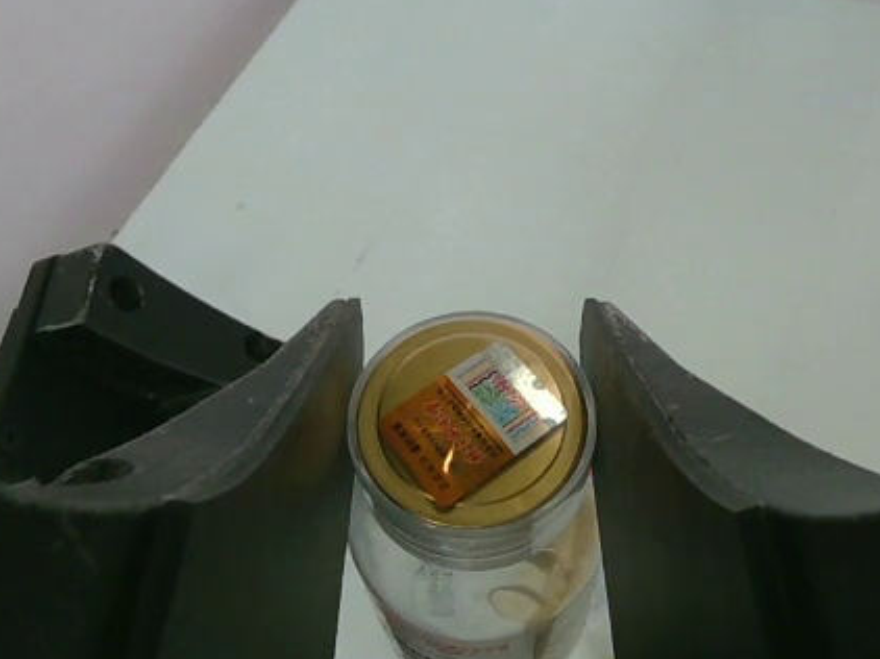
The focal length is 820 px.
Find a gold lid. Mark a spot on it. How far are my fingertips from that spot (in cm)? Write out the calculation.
Where the fingertips would meet: at (471, 322), depth ≈ 14.9 cm
Gold lid: at (424, 351), depth ≈ 13.7 cm
Ahead = object depth − fingertip depth = 13.7 − 14.9 = -1.2 cm
Right of the fingertips ≈ -0.8 cm
Down from the fingertips ≈ 0.3 cm
Total distance = √(ahead² + right² + down²) = √((-1.2)² + (-0.8)² + 0.3²) = 1.5 cm
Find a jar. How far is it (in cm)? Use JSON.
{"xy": [480, 578], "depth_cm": 13.9}
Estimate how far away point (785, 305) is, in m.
0.575
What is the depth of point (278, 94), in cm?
81.2
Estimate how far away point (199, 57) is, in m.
0.854
